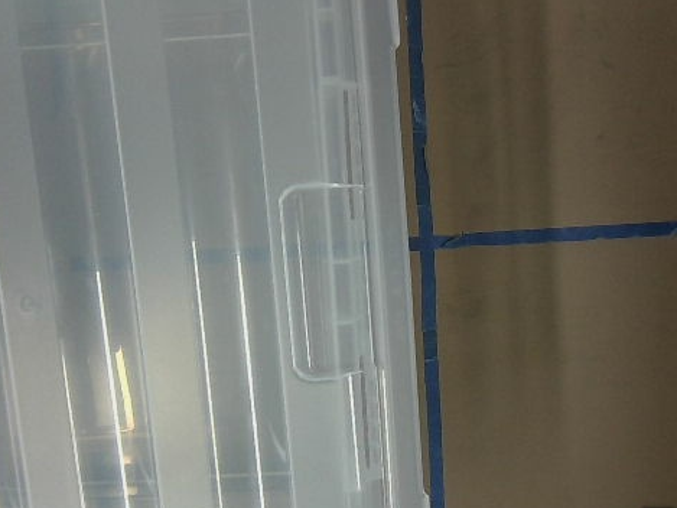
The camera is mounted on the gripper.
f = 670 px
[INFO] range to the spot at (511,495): 48.2 cm
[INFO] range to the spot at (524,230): 46.3 cm
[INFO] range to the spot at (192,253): 42.0 cm
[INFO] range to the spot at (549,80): 45.3 cm
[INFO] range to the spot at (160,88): 41.5 cm
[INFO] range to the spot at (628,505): 47.9 cm
